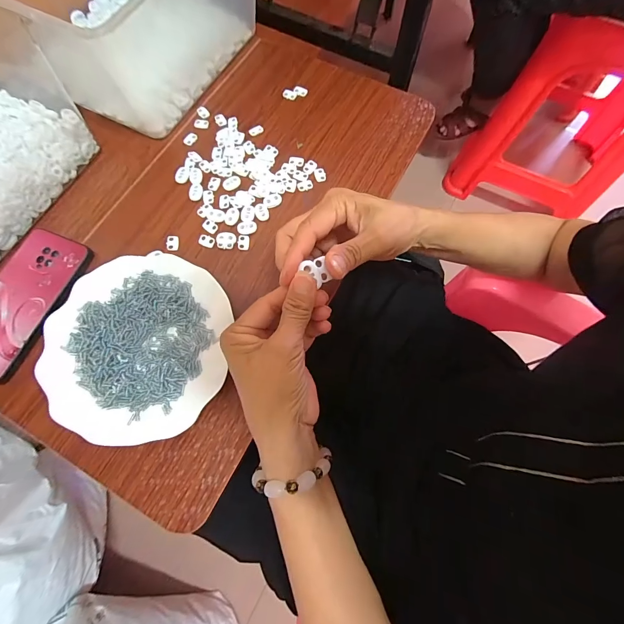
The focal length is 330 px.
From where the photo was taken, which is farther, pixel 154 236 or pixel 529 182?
pixel 529 182

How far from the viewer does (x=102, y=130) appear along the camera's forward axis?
436mm

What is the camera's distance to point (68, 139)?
38.8 cm

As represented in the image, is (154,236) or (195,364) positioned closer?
(195,364)

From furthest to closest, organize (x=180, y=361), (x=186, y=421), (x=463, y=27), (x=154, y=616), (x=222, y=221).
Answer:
(x=463, y=27) → (x=154, y=616) → (x=222, y=221) → (x=180, y=361) → (x=186, y=421)

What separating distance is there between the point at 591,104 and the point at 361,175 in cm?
106.2

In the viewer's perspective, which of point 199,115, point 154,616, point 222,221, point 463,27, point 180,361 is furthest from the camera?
point 463,27

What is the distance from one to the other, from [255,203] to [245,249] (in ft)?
0.206

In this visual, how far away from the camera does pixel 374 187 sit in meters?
0.399

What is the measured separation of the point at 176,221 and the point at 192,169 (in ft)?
0.237

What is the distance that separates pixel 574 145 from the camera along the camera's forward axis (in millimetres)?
1063

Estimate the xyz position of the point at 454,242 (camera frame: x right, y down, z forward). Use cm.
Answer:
(13.9, -6.7, 31.7)

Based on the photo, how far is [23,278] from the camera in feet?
1.168

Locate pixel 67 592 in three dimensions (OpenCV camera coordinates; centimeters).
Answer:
(-41.3, 47.4, 55.2)

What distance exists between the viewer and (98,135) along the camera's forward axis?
1.432 feet

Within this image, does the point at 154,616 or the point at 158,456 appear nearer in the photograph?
the point at 158,456

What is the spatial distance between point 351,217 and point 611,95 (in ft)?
3.917

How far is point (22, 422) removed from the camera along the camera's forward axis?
1.051ft

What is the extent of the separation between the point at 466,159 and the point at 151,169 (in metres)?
0.883

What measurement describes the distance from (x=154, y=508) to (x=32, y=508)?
405 millimetres

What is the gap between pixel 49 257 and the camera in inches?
14.37

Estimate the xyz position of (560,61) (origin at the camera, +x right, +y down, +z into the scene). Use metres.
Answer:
(0.504, -0.508, 0.662)

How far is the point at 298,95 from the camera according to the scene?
451 millimetres
